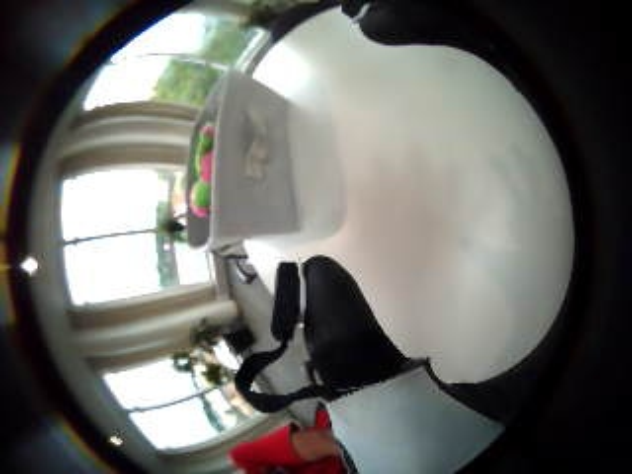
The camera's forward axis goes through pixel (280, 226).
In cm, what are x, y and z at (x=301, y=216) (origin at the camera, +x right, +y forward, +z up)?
(3.6, 27.1, 1.9)

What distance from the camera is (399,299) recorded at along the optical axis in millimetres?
162

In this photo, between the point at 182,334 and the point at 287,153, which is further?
the point at 182,334

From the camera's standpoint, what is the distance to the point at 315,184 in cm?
24.8

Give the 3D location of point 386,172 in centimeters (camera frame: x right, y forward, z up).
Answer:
(13.9, 17.1, 7.2)

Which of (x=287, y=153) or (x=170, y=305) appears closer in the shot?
(x=287, y=153)

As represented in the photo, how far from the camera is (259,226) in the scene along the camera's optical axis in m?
0.231

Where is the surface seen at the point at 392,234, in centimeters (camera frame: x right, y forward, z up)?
(14.5, 17.2, -0.9)

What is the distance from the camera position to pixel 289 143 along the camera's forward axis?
279 mm

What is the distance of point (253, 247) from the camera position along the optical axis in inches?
14.71

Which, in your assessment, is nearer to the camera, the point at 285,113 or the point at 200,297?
the point at 285,113

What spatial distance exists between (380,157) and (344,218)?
102 mm

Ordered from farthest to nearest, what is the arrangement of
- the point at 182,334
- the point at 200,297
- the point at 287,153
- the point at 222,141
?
the point at 200,297 → the point at 182,334 → the point at 287,153 → the point at 222,141

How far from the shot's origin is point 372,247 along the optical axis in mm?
192

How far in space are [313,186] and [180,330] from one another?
1897 mm

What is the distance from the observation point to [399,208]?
163 millimetres

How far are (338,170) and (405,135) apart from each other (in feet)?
0.365

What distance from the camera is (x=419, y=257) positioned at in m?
0.147

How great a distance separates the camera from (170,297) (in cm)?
149.7

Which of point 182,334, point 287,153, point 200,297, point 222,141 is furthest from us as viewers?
point 200,297

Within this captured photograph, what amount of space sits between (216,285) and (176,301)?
0.550 m

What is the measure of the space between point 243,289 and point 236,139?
1.607 m

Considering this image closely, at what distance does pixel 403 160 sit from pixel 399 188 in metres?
0.037
